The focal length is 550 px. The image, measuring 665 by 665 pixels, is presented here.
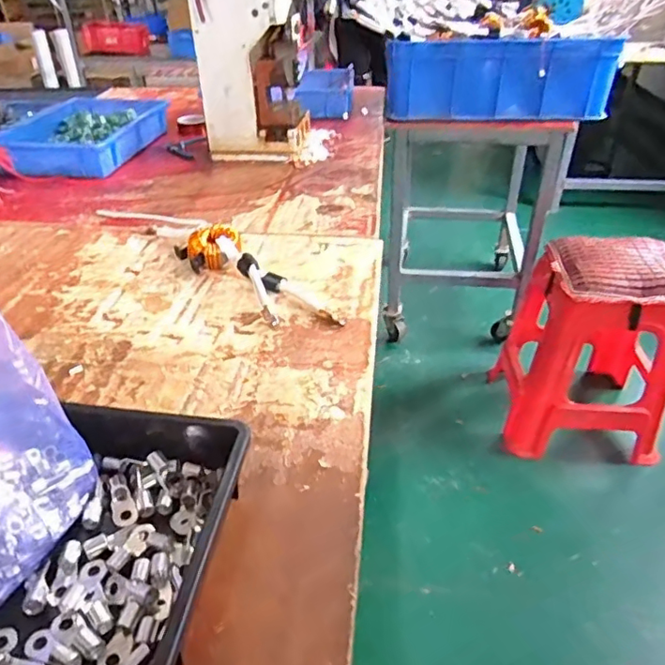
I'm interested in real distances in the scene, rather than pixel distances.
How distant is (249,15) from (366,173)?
0.387m

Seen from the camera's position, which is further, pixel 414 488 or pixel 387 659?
pixel 414 488

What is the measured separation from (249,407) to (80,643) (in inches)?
11.17

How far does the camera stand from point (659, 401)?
54.25 inches

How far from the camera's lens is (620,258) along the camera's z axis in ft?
4.416

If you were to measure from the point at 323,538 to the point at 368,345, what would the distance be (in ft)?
0.927

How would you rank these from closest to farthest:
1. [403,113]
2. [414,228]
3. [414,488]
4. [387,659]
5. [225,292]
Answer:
[225,292], [387,659], [414,488], [403,113], [414,228]

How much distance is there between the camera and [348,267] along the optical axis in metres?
0.859

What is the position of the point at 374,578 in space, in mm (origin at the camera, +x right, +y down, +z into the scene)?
(89, 522, 1147)

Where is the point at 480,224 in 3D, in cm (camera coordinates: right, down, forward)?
(56.2, -40.7, 217.2)

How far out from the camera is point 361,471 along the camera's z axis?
53.5 centimetres

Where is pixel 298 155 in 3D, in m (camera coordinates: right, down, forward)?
(-0.079, -0.402, 1.287)

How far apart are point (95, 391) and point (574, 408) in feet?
3.868

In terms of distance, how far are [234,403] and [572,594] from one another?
1002 millimetres

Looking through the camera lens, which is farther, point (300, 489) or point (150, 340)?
point (150, 340)

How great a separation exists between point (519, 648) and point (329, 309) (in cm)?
87.6

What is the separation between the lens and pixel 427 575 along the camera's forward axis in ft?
3.940

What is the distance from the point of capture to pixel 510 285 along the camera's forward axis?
179.1cm

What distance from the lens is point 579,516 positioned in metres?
1.334

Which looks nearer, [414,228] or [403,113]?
[403,113]

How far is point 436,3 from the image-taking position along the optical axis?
1.506 metres

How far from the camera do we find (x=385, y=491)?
1.324m

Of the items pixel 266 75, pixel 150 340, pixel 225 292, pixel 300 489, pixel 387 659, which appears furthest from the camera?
pixel 266 75
